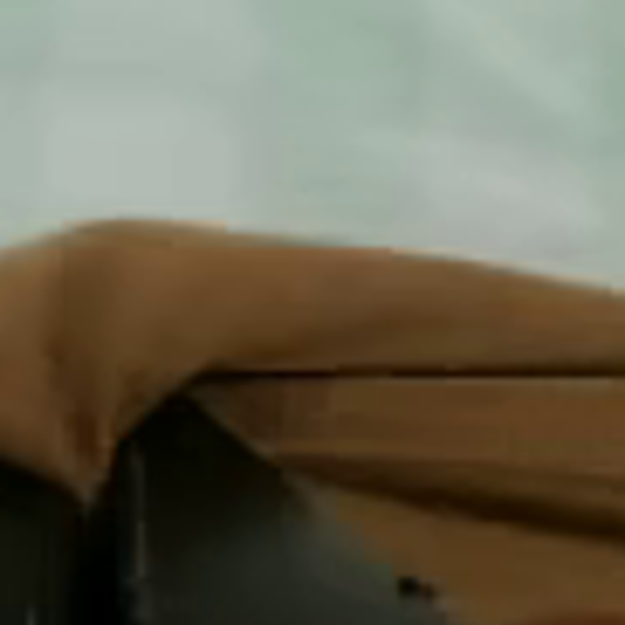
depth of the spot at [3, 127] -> roughly 0.275 meters
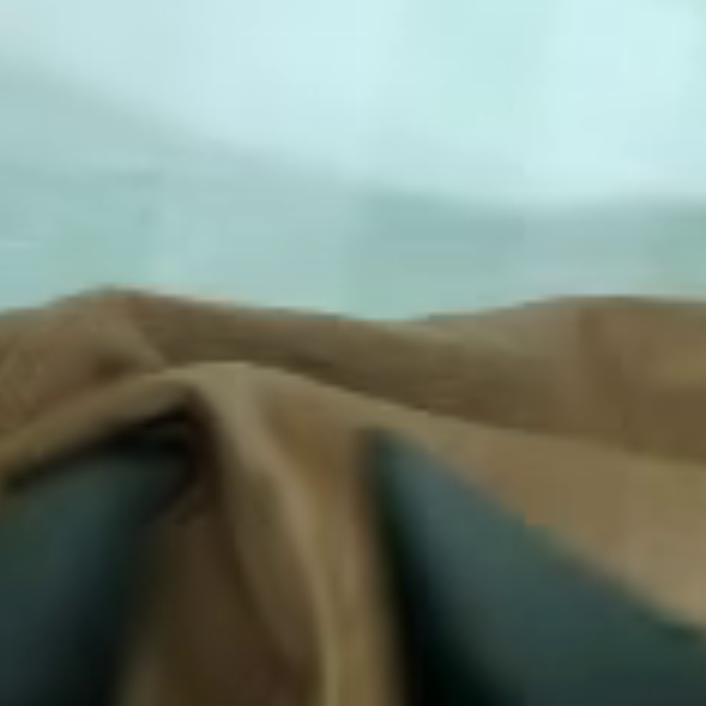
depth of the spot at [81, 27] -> roughly 0.199 meters
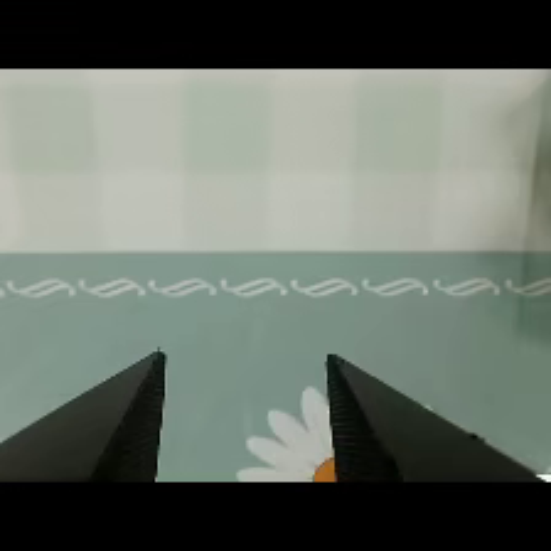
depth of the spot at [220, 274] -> roughly 0.292 meters
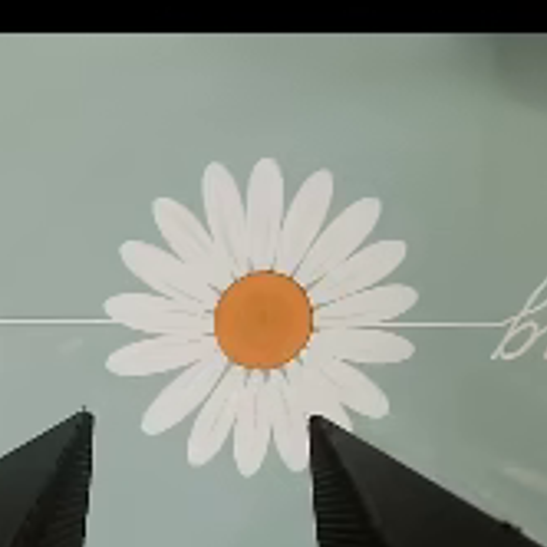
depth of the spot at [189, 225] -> roughly 0.289 meters
